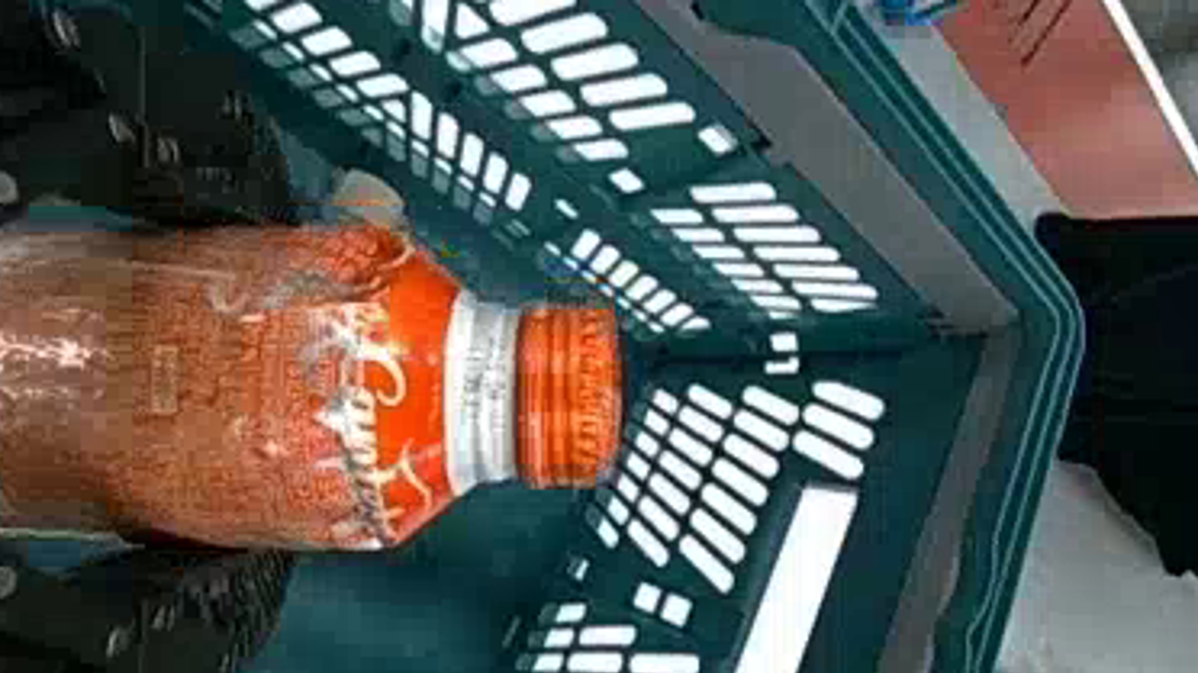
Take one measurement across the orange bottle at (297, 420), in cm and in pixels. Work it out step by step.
Physical span ~ 6.7 cm
Opposite edges: (297, 230), (297, 549)
Span in pixels = 549 - 230 = 319 px
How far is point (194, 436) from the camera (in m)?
0.133
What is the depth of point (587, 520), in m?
0.406
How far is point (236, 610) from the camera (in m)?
0.153
